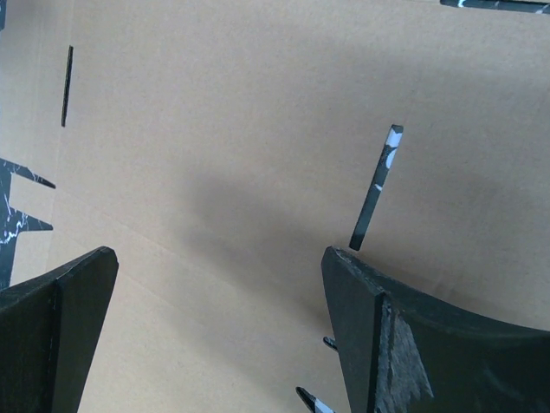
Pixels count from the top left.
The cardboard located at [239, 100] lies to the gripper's right.
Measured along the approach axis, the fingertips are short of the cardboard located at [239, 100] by 6.4 centimetres.
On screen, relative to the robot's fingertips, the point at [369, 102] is higher.
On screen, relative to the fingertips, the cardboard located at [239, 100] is higher.
